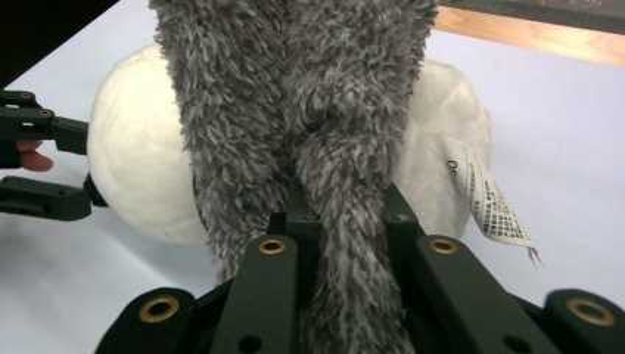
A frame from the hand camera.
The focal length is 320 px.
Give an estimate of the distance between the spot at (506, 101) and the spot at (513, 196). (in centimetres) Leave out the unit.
8.7

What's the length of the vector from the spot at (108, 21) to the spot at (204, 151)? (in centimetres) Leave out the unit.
47.3

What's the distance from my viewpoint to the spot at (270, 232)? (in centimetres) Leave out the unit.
8.8

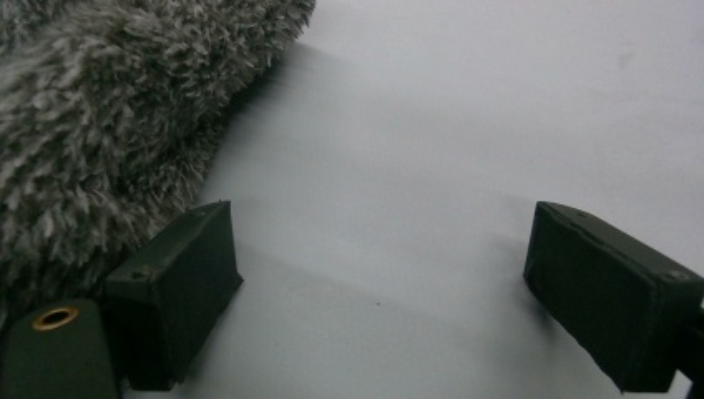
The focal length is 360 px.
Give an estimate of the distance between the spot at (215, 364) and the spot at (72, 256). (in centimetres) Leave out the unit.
4.6

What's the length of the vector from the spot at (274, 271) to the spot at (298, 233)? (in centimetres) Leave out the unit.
1.3

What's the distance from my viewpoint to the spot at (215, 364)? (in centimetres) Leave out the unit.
9.3

